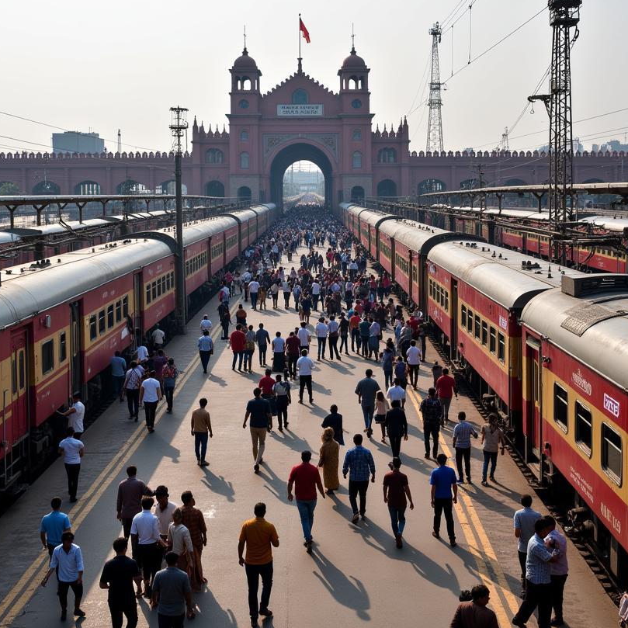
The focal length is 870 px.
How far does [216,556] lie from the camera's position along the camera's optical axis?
11250 millimetres

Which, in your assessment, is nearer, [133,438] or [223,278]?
[133,438]

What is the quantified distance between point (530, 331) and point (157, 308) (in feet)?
50.6

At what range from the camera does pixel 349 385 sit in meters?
21.6

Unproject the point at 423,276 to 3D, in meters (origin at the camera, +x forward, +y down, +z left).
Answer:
(27.48, -1.18, -3.47)

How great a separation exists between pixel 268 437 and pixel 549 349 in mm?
6757

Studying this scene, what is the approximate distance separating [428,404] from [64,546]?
295 inches

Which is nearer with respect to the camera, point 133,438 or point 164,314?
point 133,438

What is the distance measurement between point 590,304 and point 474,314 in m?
6.71

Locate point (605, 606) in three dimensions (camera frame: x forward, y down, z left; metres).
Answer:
(9.74, 3.25, -3.24)

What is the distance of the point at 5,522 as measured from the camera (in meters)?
12.4

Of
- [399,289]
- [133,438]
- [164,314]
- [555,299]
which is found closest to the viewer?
[555,299]

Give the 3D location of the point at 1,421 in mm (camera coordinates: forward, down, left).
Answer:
(12641, 1582, 4574)

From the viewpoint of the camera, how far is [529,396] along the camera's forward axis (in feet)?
44.1

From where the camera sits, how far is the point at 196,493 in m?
13.6

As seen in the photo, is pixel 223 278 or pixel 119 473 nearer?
pixel 119 473

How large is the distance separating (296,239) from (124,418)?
152ft

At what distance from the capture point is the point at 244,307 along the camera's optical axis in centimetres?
3493

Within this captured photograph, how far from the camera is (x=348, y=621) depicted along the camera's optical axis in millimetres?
9430

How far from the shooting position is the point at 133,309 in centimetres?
2320

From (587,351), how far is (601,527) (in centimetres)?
219

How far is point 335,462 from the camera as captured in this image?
528 inches

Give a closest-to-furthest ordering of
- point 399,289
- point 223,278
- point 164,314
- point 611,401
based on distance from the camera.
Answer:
point 611,401 → point 164,314 → point 399,289 → point 223,278
